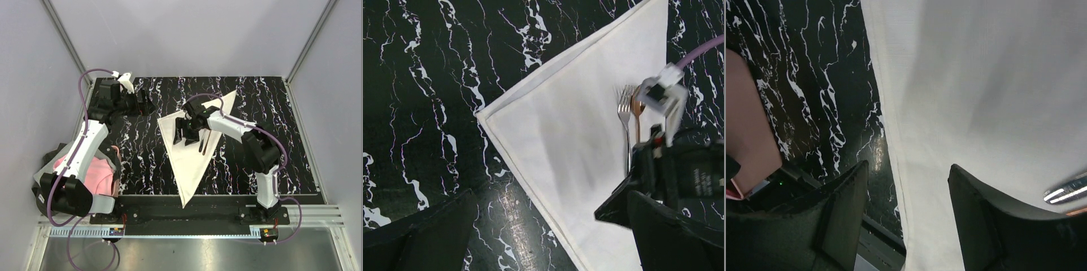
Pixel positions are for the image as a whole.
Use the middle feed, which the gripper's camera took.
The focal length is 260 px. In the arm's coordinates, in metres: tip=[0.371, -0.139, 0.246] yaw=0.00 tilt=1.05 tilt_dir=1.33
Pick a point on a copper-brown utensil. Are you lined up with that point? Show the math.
Copper-brown utensil: pixel (638, 123)
Going straight down, the gripper lands at: (490, 196)
Error right in the picture: about 0.255 m
Error up in the picture: about 0.134 m
Picture right, in the arm's axes = (cos(yaw), sin(yaw)) = (cos(0.00), sin(0.00)) = (1.000, 0.000)
Picture up, in the arm's axes = (-sin(yaw), cos(yaw)) = (0.000, 1.000)
Move = error right * picture right + error up * picture up = 0.255 * (1.000, 0.000) + 0.134 * (0.000, 1.000) = (0.255, 0.134) m
New position = tip + move = (0.371, -0.139) + (0.255, 0.134) = (0.626, -0.005) m
Length of the move = sqrt(0.255^2 + 0.134^2) = 0.288 m
Lined up (within 0.02 m)? 0.288 >= 0.02, so no
